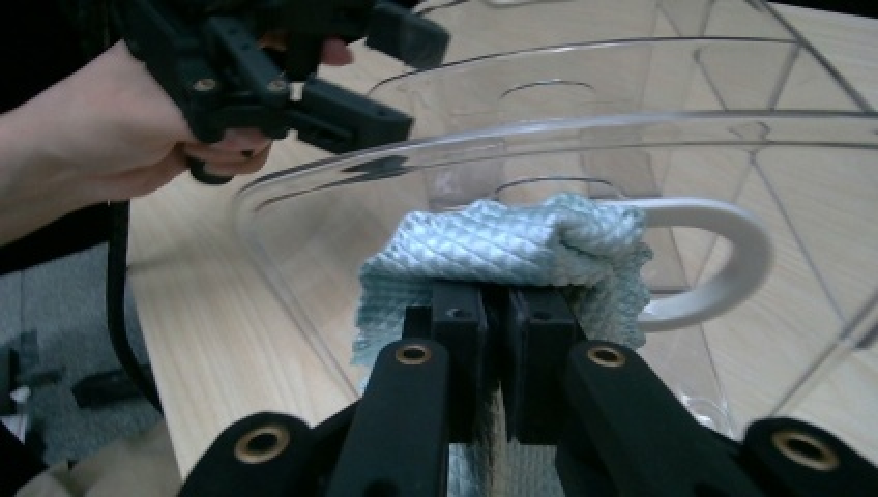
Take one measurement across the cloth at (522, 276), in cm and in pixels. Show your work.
Actual size ≈ 6.6 cm
Edge pixels: (362, 287), (641, 268)
Size in the image = sqrt((641 - 362)^2 + (287 - 268)^2) = 280 px
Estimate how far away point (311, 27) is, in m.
0.21
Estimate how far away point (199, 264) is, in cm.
29.9
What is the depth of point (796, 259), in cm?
22.9
